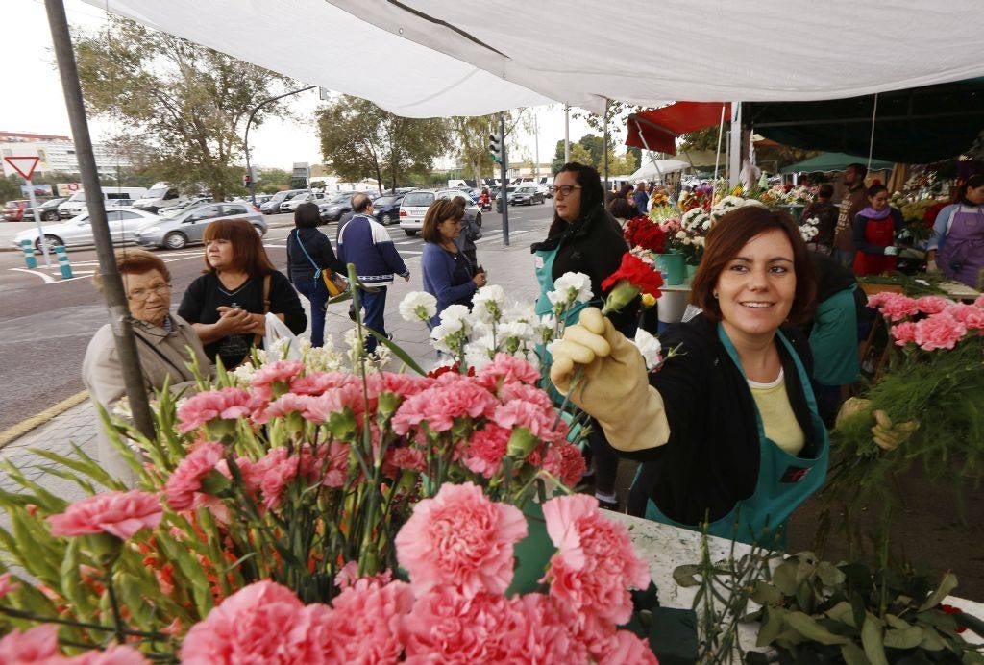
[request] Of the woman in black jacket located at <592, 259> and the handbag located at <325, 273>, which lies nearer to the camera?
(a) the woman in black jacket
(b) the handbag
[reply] a
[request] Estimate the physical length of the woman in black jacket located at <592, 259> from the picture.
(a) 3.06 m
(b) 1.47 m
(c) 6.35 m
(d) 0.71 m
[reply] b
